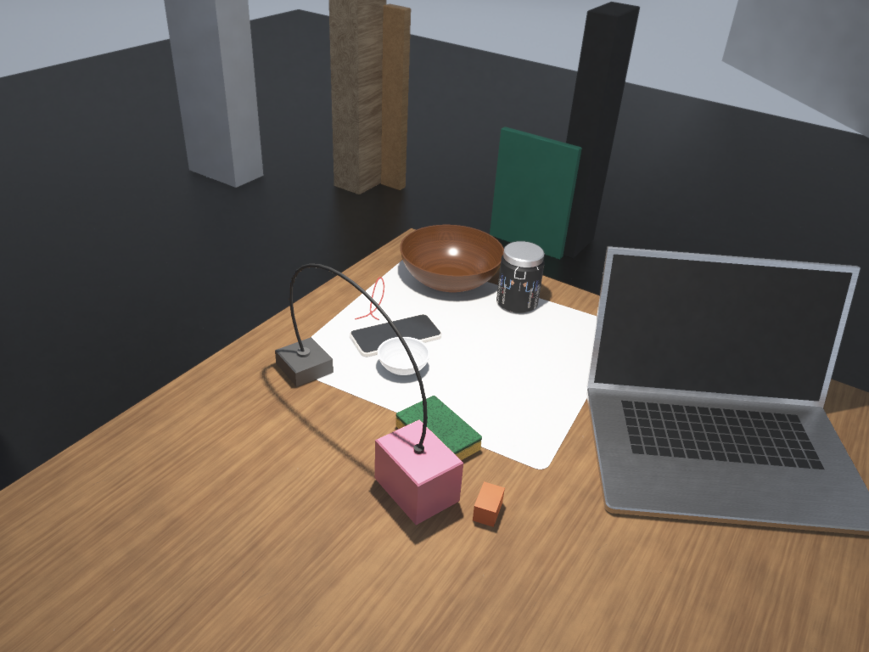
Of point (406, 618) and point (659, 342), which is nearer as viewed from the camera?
point (406, 618)

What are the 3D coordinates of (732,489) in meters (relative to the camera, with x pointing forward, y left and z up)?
(0.969, -0.395, -0.216)

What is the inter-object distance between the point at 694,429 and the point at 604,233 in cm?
249.7

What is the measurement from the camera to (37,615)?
0.784 m

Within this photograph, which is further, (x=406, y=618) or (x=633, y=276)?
(x=633, y=276)

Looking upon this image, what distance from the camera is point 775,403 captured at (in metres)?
1.118

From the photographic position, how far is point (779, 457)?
1.023 metres

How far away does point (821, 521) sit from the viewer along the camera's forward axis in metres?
0.931

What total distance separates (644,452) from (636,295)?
0.229 metres

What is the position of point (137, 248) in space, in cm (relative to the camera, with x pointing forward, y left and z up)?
(310.7, 126.2, 32.9)

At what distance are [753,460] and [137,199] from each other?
10.422ft

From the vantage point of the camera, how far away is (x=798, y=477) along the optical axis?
3.257ft

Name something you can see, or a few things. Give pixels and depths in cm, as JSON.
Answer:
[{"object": "phone", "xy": [384, 332], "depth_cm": 122.3}, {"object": "bowl", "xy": [398, 356], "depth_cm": 117.6}]

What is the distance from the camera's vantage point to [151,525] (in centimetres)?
88.7

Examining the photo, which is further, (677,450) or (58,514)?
(677,450)

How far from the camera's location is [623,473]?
98.2 centimetres

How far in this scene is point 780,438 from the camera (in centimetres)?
105.5

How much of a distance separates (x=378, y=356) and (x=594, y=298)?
17.31 inches
